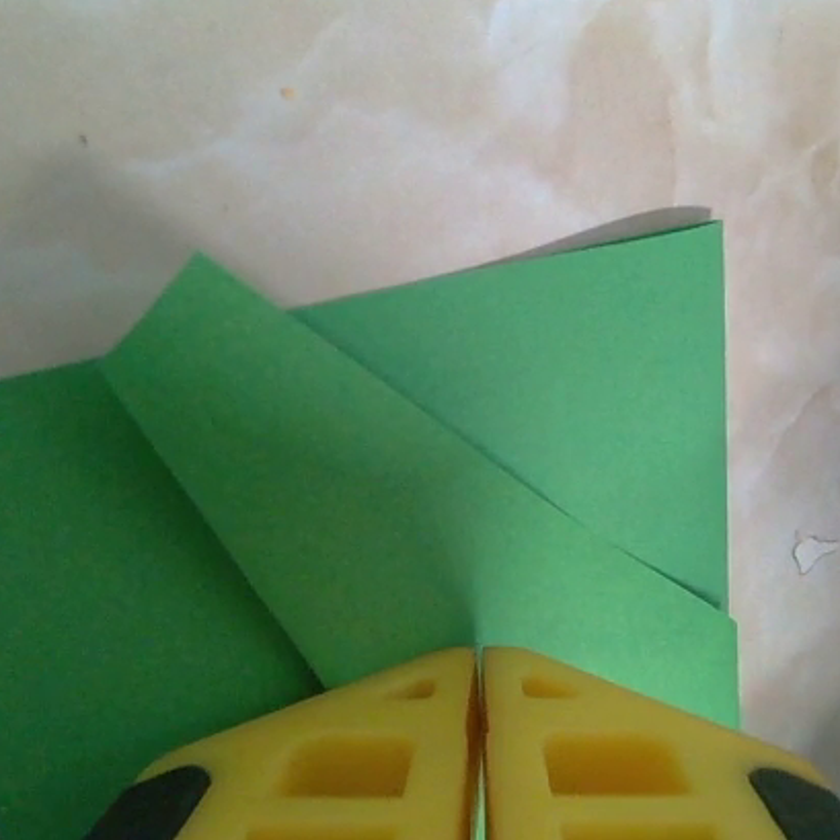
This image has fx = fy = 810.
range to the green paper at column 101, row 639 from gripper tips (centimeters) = 4.3
